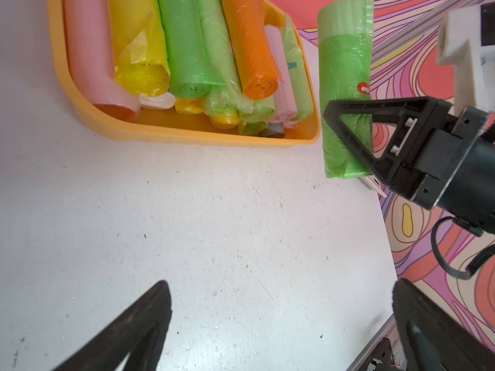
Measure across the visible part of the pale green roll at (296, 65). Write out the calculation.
Actual span: about 16.5 cm
Endpoints: (292, 22), (302, 120)
Apparent span = sqrt((302 - 292)^2 + (120 - 22)^2) = 99 px
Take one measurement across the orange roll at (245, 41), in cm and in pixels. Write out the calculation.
Actual span: about 4.2 cm
Endpoints: (231, 45), (266, 37)
Apparent span = sqrt((266 - 231)^2 + (45 - 37)^2) = 36 px
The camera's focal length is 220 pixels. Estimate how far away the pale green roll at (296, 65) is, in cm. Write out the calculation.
Depth = focal length * actual span / apparent span = 220 * 16.5 / 99 = 36.7 cm
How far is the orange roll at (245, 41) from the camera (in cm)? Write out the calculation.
Depth = focal length * actual span / apparent span = 220 * 4.2 / 36 = 25.7 cm
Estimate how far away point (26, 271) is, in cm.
18.1
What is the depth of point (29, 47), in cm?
21.5
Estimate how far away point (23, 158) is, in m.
0.20
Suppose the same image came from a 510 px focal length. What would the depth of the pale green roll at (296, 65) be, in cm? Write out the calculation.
Depth = focal length * actual span / apparent span = 510 * 16.5 / 99 = 85.0 cm
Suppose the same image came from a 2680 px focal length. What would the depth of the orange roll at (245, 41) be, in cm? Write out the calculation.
Depth = focal length * actual span / apparent span = 2680 * 4.2 / 36 = 312.7 cm
